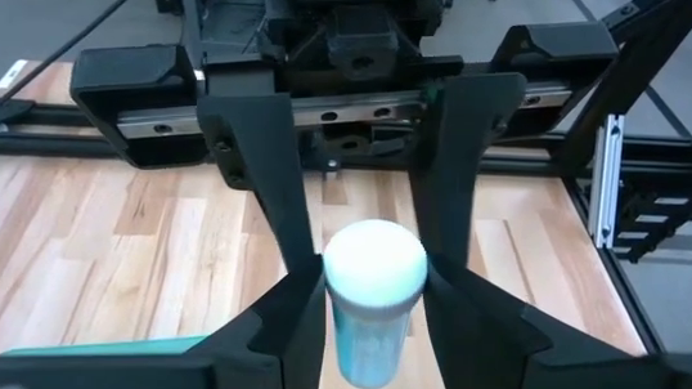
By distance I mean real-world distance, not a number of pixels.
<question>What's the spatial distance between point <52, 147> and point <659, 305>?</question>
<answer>178.5 centimetres</answer>
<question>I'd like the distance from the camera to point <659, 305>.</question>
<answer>145.2 centimetres</answer>
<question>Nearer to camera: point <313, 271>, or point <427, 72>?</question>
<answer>point <313, 271></answer>
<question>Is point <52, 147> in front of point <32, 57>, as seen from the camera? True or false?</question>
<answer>true</answer>
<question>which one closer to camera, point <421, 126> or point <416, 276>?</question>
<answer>point <416, 276></answer>
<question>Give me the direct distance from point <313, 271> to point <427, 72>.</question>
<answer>9.2 centimetres</answer>
